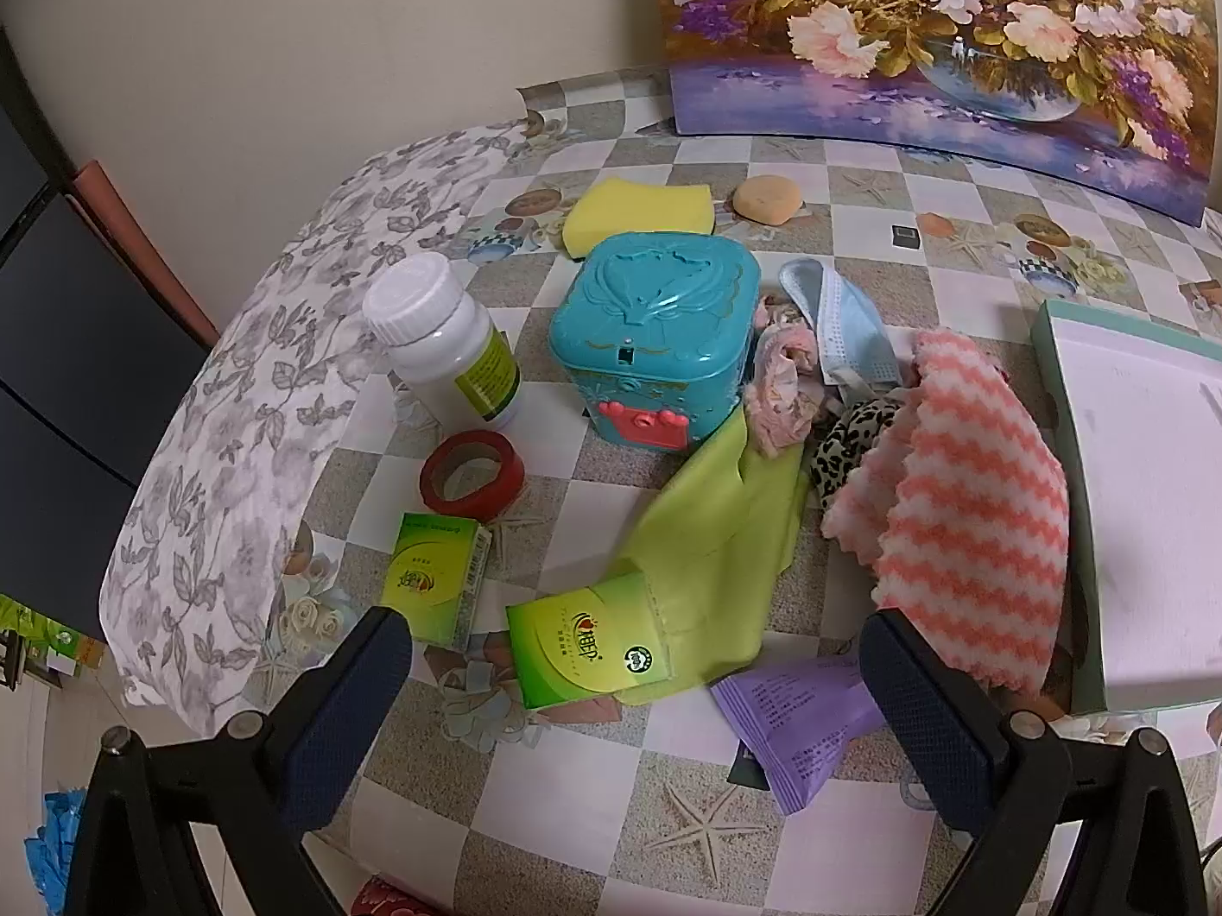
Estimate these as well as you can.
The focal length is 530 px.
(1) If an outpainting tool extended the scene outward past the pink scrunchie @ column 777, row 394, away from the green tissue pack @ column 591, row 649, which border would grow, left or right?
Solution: right
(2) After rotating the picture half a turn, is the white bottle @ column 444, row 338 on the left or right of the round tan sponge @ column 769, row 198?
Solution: right
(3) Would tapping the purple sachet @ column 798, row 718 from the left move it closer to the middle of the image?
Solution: no
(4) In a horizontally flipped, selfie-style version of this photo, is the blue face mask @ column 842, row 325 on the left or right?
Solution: left
